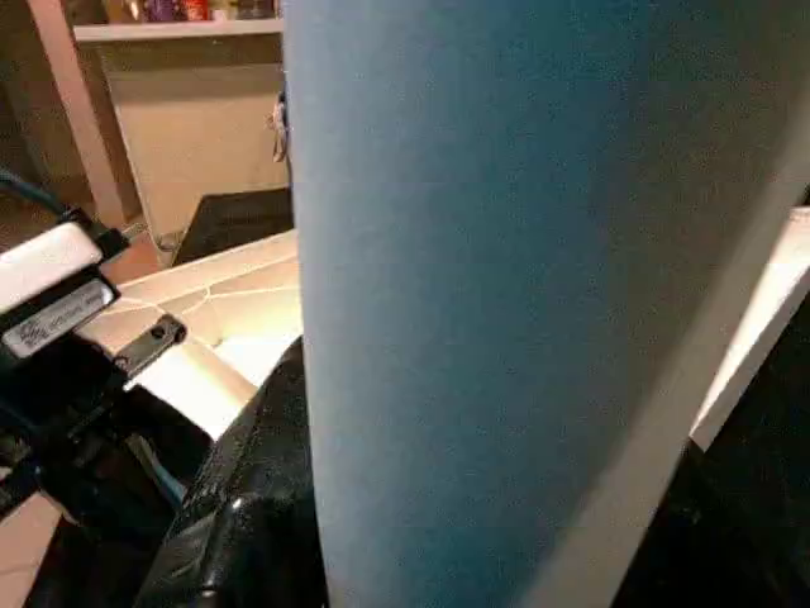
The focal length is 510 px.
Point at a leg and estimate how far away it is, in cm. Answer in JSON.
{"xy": [508, 291], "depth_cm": 4.7}
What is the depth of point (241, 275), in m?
0.418
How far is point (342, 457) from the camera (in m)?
0.062
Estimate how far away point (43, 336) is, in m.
0.166
